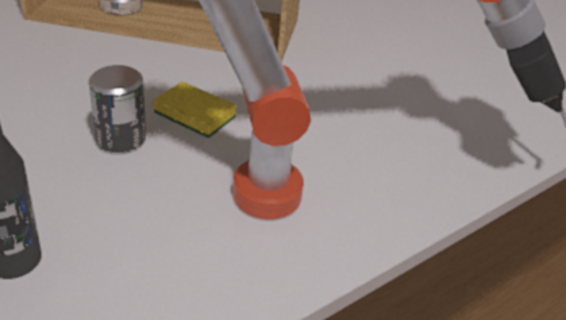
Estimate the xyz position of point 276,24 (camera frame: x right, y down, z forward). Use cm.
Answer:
(-1.4, -27.3, 122.4)

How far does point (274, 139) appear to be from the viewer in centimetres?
73.8

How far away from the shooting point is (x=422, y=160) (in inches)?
36.95

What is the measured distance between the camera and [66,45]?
43.90 inches

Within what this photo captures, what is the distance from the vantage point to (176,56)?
1.12 metres

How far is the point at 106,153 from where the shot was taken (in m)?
0.89

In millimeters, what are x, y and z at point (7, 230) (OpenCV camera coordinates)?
(-294, 73, 663)

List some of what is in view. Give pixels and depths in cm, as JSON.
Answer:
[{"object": "sponge", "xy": [195, 108], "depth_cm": 94.8}, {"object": "can", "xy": [118, 108], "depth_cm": 83.7}]

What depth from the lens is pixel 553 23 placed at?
53.26 inches

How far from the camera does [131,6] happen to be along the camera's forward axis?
1195 millimetres

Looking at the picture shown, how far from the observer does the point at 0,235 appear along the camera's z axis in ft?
2.18

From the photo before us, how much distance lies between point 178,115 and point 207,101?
5.1 centimetres
